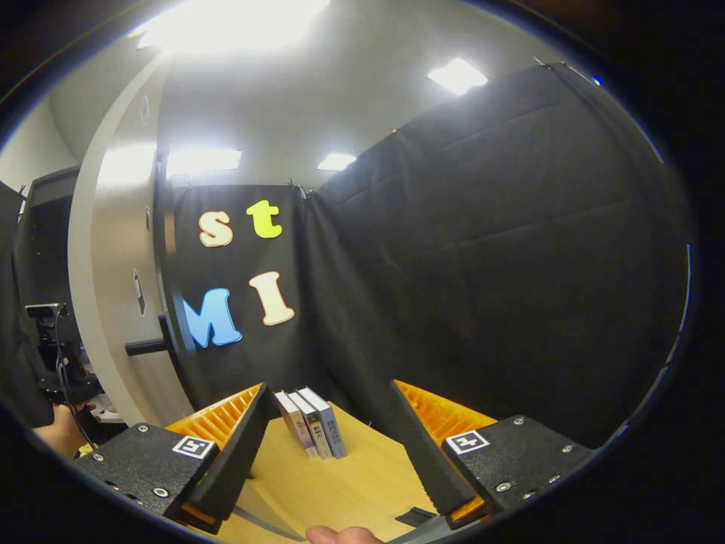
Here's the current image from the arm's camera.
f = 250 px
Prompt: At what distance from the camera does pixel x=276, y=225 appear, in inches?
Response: 52.9 inches.

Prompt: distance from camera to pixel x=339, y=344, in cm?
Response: 111.8 centimetres.

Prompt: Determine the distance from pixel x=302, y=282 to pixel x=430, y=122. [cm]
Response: 109.9 centimetres.

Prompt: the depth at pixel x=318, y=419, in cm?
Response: 47.3 centimetres.

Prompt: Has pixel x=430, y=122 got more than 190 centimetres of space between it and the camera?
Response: No.

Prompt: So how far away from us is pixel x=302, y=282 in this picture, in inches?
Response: 49.9 inches.

